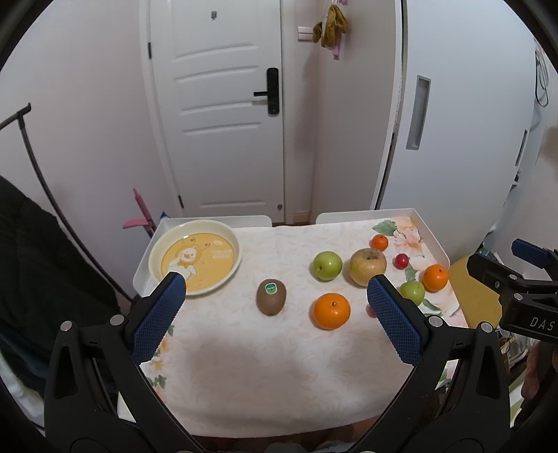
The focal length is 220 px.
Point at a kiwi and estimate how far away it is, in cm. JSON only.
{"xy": [271, 297], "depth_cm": 32.4}
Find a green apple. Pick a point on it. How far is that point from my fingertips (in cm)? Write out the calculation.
Where the fingertips would meet: at (277, 269), depth ~ 13.1 cm
Green apple: at (327, 266), depth ~ 36.1 cm
Ahead = object depth - fingertip depth = 36.1 - 13.1 = 23.0 cm
Right of the fingertips ~ 8.6 cm
Down from the fingertips ~ 5.6 cm
Distance = sqrt(ahead**2 + right**2 + down**2) = sqrt(23.0**2 + 8.6**2 + 5.6**2) = 25.2 cm
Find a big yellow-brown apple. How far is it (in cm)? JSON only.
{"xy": [368, 267], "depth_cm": 33.4}
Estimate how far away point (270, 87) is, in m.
1.014
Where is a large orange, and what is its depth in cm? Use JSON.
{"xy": [331, 311], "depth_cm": 28.9}
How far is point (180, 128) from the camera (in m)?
1.131
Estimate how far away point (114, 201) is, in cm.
78.0
